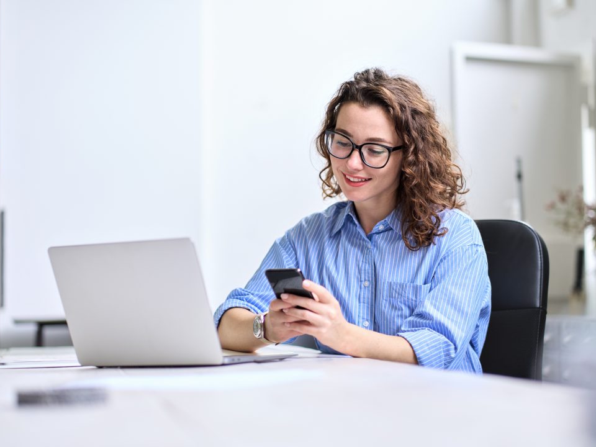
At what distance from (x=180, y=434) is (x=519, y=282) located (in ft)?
3.52

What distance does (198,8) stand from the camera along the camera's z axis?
3.37 m

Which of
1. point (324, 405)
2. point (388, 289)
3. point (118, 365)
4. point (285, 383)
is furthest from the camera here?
point (388, 289)

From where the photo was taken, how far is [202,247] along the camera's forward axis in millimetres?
3343

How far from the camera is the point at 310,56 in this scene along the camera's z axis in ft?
12.5

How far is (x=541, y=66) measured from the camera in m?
4.18

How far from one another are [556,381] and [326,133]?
4.78 ft

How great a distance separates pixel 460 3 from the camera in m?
4.17

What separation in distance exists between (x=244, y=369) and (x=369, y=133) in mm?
711

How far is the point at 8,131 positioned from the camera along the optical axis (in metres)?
3.15

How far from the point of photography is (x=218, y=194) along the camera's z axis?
360 centimetres

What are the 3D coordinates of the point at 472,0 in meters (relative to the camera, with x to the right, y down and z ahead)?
(1.07, -1.37, 4.20)

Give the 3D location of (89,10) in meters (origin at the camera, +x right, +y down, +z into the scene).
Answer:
(-0.98, -1.01, 3.26)

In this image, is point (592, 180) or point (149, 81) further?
point (592, 180)

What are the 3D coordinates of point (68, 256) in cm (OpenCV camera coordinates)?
(-38, 5, 115)

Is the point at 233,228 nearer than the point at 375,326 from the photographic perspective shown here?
No

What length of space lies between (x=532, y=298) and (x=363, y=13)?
2.86 metres

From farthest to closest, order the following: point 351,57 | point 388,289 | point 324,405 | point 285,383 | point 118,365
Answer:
point 351,57 → point 388,289 → point 118,365 → point 285,383 → point 324,405

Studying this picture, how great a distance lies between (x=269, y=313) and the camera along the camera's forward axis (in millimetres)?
1287

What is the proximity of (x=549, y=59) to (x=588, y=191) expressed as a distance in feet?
2.76

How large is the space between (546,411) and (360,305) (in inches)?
35.8

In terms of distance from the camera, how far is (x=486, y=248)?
62.3 inches

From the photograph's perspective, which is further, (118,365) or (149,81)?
(149,81)
